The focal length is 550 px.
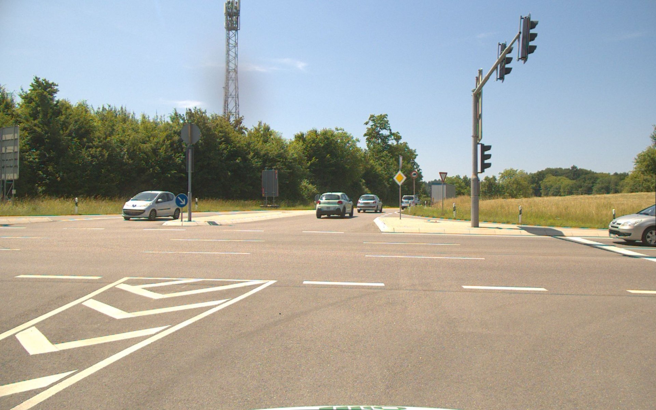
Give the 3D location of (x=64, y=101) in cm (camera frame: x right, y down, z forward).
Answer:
(-2667, -942, 5461)

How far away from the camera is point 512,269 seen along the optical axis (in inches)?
483

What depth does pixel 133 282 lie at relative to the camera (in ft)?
32.6

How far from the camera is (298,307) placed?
785 cm

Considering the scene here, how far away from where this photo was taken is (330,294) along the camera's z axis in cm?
895

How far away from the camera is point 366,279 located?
34.6 ft

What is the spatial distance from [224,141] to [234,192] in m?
5.88

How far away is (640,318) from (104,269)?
981 centimetres

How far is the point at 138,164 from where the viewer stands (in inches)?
2113

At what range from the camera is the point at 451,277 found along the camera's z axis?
11.0m

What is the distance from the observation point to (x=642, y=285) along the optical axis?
10411 millimetres

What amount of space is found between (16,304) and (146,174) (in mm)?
48039

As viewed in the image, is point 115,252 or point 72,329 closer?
point 72,329

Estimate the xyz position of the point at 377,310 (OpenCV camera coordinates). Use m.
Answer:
(0.63, 1.47, 7.83)

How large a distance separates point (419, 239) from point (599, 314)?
11.4 metres

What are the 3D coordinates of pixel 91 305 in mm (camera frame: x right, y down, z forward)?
(-3407, 1393, 7761)

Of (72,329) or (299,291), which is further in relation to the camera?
(299,291)

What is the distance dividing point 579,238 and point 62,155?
151ft

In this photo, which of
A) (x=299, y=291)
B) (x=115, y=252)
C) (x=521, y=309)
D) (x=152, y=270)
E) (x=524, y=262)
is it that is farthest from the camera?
(x=115, y=252)

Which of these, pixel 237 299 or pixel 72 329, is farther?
pixel 237 299

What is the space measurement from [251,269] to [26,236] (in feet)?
38.0

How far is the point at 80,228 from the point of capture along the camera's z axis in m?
21.8

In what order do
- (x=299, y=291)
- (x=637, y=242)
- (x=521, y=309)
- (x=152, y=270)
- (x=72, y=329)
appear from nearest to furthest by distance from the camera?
(x=72, y=329), (x=521, y=309), (x=299, y=291), (x=152, y=270), (x=637, y=242)
